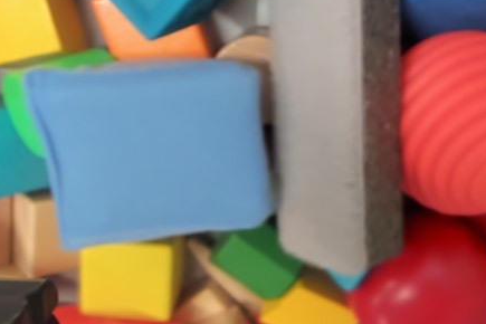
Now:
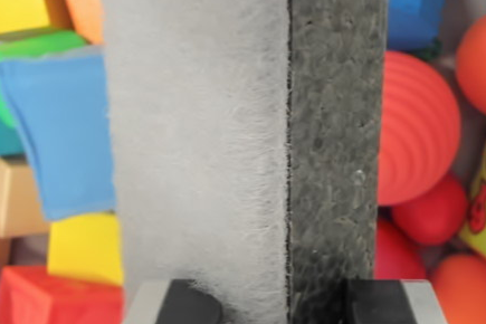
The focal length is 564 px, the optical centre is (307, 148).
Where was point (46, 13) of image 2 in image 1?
[56, 37]
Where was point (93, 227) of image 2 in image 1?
[127, 259]
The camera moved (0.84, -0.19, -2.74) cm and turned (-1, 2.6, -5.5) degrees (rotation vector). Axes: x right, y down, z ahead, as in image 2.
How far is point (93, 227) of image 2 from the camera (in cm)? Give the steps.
Same point in image 1: (127, 259)
Lens distortion: small
Without the rotation = (127, 259) rotated by (1, -2.6, 5.5) degrees = (89, 231)
Shift in x = 89 - 93 = -4 px, too small to triangulate
Depth by eye ~ 31.4 cm
